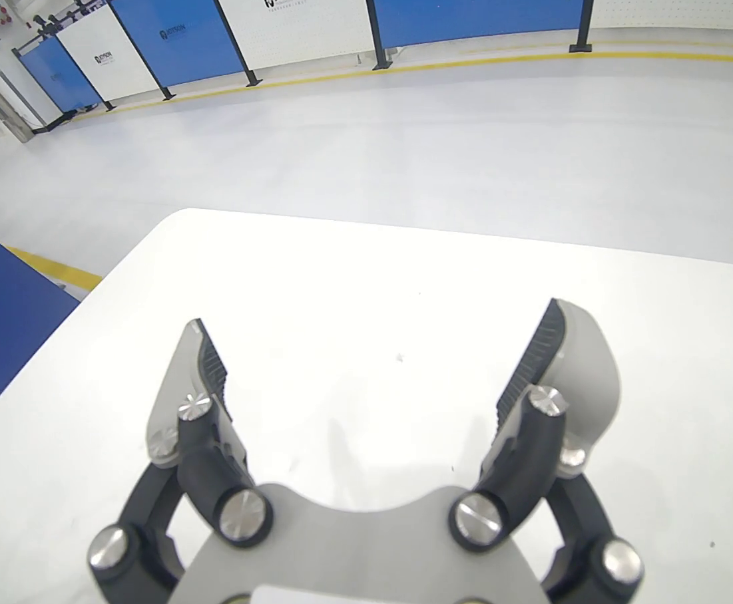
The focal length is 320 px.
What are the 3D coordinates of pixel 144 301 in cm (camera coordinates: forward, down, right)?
(44.8, -0.1, -32.1)

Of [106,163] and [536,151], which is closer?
[536,151]

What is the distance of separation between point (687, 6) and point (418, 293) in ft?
9.206

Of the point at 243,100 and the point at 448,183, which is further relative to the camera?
the point at 243,100

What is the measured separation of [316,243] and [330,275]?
2.68 inches

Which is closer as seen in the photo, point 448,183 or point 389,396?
point 389,396

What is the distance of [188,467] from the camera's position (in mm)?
70

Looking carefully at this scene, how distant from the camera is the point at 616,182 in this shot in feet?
4.338

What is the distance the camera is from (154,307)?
0.436 meters

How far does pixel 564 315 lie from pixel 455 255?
0.307m

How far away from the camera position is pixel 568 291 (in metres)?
0.322

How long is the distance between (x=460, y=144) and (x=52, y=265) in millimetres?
2702

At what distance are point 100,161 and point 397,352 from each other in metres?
4.103

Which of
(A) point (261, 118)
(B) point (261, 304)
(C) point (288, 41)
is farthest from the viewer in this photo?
(C) point (288, 41)

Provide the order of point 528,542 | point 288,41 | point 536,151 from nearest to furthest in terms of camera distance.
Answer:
point 528,542
point 536,151
point 288,41

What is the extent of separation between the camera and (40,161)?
357.0 centimetres

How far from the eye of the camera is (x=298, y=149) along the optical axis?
2161mm

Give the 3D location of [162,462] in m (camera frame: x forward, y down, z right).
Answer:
(0.075, 0.040, -0.050)

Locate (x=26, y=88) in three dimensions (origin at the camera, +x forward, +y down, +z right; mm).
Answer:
(3964, -3080, -4886)

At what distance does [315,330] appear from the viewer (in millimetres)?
356

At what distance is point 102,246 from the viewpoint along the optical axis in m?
1.961

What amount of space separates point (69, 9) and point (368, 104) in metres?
4.343

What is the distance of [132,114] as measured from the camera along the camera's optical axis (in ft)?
12.616
